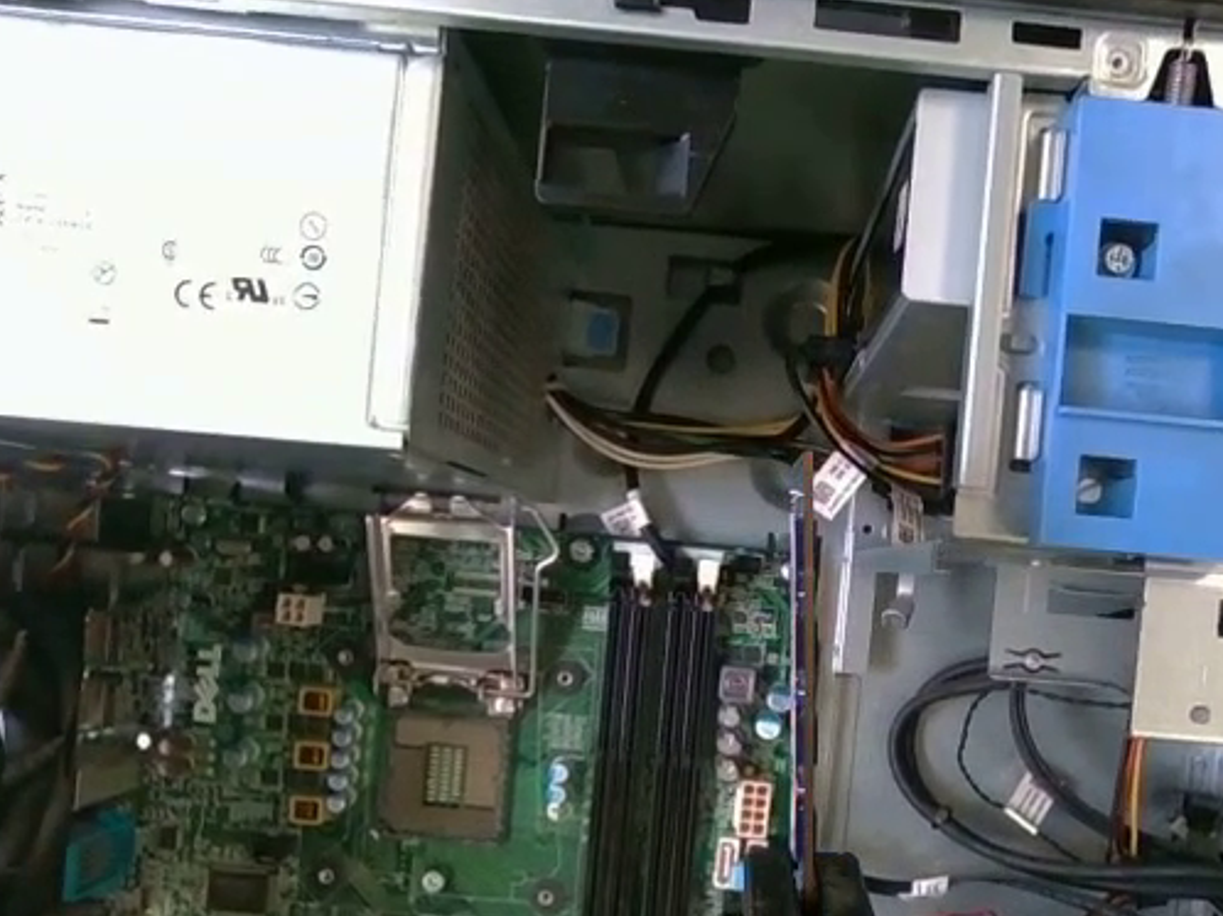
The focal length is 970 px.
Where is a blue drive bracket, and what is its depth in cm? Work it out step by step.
Position in the image: (1145, 271)
Edges: (1123, 551), (1161, 103)
Size in the image = √((1161 − 1123)² + (551 − 103)²) = 450 px
Physical size ≈ 8.1 cm
Depth = focal length × physical size / size in the image = 970 × 8.1 / 450 = 17.5 cm
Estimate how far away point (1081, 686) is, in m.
0.29
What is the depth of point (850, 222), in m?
0.30
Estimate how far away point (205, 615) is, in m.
0.33
